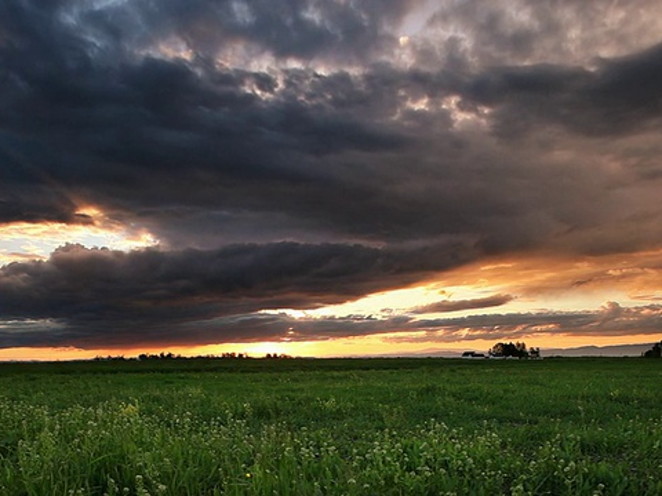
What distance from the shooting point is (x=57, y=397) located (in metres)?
26.7

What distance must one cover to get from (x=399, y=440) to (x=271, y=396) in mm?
13068

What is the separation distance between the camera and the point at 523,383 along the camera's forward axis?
33.6 m

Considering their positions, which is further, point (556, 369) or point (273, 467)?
point (556, 369)

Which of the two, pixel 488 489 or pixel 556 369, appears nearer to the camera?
pixel 488 489

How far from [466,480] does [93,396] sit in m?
23.2

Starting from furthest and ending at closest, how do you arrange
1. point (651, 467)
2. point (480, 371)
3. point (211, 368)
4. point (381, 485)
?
point (211, 368)
point (480, 371)
point (651, 467)
point (381, 485)

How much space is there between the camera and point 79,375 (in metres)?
57.3

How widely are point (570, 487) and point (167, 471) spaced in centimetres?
502

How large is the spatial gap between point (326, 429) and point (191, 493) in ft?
26.8

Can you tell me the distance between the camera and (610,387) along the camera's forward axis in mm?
29120

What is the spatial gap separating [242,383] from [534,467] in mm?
29978

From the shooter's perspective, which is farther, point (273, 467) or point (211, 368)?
point (211, 368)

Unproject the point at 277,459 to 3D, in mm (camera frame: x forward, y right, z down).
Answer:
(8839, -761, 3030)

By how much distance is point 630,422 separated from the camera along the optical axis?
15.3 m

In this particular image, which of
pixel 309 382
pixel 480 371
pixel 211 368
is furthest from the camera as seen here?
pixel 211 368

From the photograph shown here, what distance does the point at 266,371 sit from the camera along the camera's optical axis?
212 feet

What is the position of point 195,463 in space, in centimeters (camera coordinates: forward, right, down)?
(815, -180, 286)

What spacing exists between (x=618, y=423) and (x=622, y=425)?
923mm

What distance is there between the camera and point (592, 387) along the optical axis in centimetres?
2838

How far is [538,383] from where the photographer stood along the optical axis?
110 ft

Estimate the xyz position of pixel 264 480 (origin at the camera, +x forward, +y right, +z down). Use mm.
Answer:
(7209, -782, 2714)

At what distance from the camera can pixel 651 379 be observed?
41.4m
